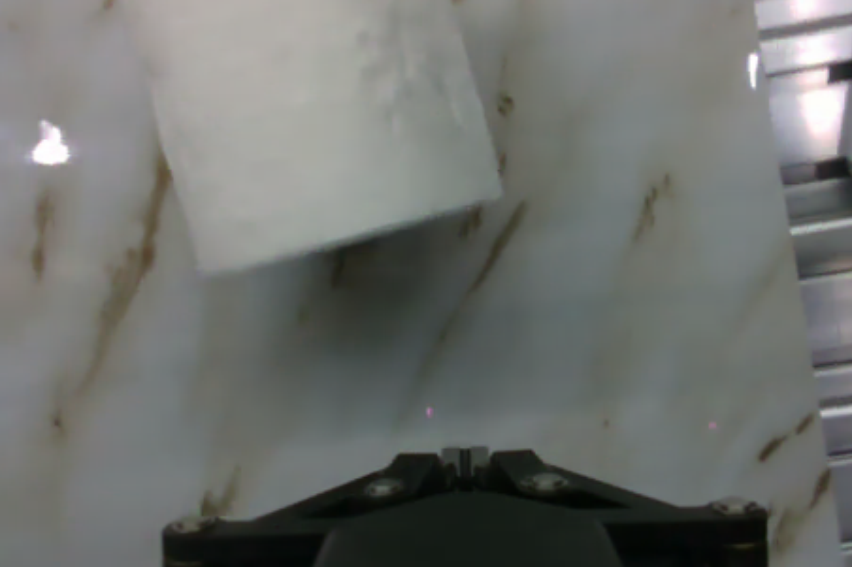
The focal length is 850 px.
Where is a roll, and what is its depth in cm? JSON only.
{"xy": [293, 23], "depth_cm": 26.9}
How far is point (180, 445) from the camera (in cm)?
38.4
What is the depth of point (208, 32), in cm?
26.9
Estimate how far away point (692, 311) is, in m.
0.37
